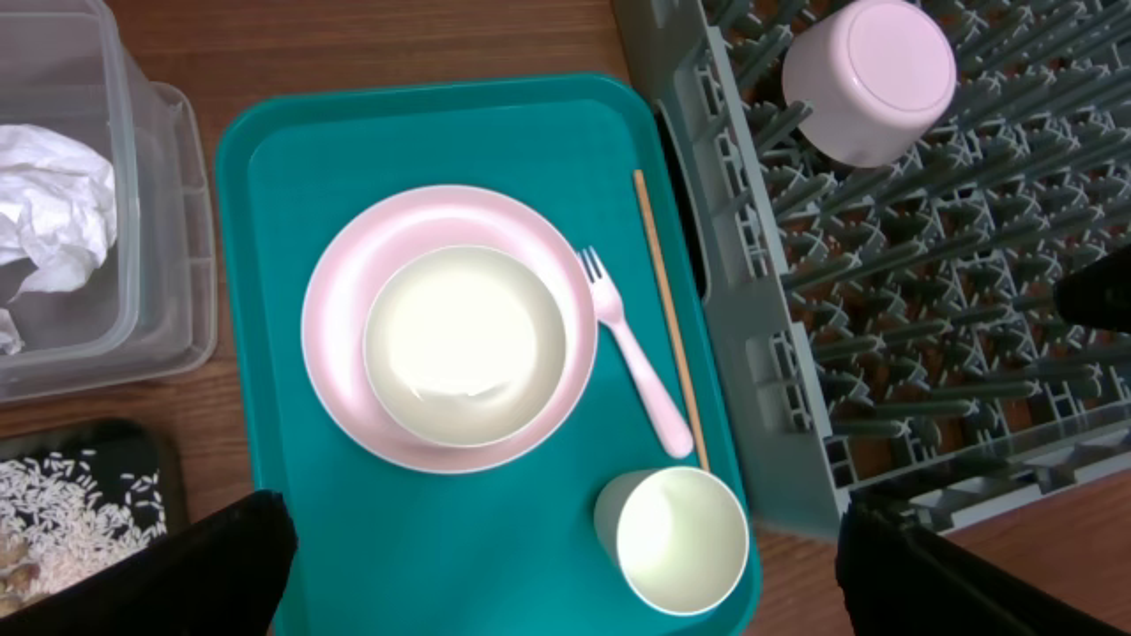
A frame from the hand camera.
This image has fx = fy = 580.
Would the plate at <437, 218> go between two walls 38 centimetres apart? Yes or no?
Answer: yes
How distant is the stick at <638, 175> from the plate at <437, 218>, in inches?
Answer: approximately 6.0 inches
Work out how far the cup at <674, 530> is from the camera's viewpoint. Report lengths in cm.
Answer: approximately 36.3 centimetres
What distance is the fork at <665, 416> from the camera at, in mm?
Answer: approximately 398 millimetres
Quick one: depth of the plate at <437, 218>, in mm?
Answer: approximately 388 millimetres
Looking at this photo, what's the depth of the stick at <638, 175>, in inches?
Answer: approximately 17.0 inches
